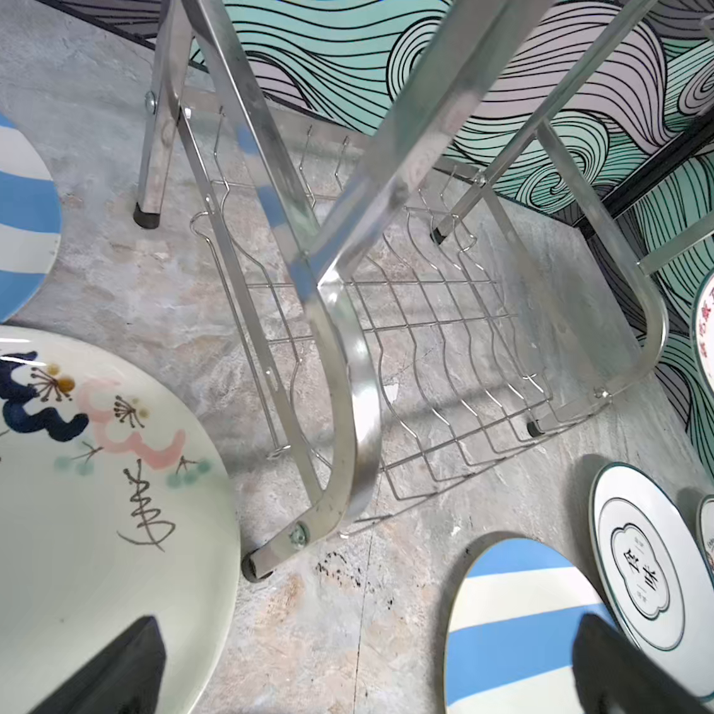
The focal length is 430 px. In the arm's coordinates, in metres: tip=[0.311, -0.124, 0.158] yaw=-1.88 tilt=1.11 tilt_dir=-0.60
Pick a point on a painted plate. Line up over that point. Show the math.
Painted plate: at (4, 508)
Going straight down, the gripper lands at: (217, 658)
Offset right in the picture ≈ -0.097 m
Offset up in the picture ≈ 0.051 m
Picture right, in the arm's axes = (cos(yaw), sin(yaw)) = (cos(-1.88), sin(-1.88)) = (-0.304, -0.953)
Picture up, in the arm's axes = (-sin(yaw), cos(yaw)) = (0.953, -0.304)
Move = offset right × picture right + offset up × picture up = -0.097 × (-0.304, -0.953) + 0.051 × (0.953, -0.304) = (0.078, 0.077) m
Target = tip + move = (0.311, -0.124) + (0.078, 0.077) = (0.389, -0.047) m
Distance to move = √(0.078² + 0.077²) = 0.110 m
Lined up to begin with (within 0.02 m)? 0.110 ≥ 0.02, so no
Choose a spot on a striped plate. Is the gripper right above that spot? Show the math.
Striped plate: at (525, 597)
Going straight down, the gripper lands at: (217, 658)
Offset right in the picture ≈ 0.236 m
Offset up in the picture ≈ 0.041 m
Picture right, in the arm's axes = (cos(yaw), sin(yaw)) = (cos(-1.88), sin(-1.88)) = (-0.304, -0.953)
Picture up, in the arm's axes = (-sin(yaw), cos(yaw)) = (0.953, -0.304)
Move = offset right × picture right + offset up × picture up = 0.236 × (-0.304, -0.953) + 0.041 × (0.953, -0.304) = (-0.033, -0.237) m
Target = tip + move = (0.311, -0.124) + (-0.033, -0.237) = (0.278, -0.361) m
Distance to move = √((-0.033)² + (-0.237)²) = 0.239 m
Lined up (within 0.02 m)? 0.239 ≥ 0.02, so no
